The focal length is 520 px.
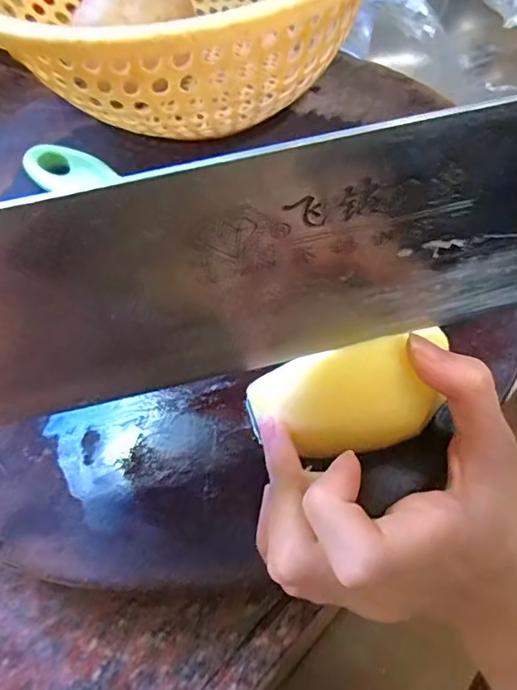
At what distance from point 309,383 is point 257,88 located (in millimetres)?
155

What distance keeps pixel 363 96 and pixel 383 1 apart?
0.12 metres

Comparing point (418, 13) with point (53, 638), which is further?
point (418, 13)

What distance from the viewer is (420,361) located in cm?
17.5

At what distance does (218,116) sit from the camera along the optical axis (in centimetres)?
26.2

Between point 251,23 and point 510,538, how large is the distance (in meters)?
0.22

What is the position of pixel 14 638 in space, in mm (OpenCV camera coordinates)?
(-98, 118, 232)

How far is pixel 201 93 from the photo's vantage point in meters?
0.24

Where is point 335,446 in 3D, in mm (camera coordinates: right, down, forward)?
(30, 37, 197)

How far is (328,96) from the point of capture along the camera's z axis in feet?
1.06

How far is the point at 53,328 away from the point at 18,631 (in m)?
0.13

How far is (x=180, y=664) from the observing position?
0.22m

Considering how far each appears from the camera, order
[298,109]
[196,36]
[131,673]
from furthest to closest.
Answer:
[298,109] > [131,673] > [196,36]

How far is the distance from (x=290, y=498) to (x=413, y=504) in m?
0.04

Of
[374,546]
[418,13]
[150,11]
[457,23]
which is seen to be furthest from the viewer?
[457,23]

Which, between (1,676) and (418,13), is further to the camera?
(418,13)

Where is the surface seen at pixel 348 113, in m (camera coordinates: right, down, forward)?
(0.058, -0.148, 0.312)

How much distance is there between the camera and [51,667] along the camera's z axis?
226mm

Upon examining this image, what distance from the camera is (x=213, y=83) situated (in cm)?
23.5

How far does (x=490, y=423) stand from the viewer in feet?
0.59

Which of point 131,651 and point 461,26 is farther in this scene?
point 461,26

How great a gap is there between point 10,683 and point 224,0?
0.42m

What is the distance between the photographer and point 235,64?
0.753 ft
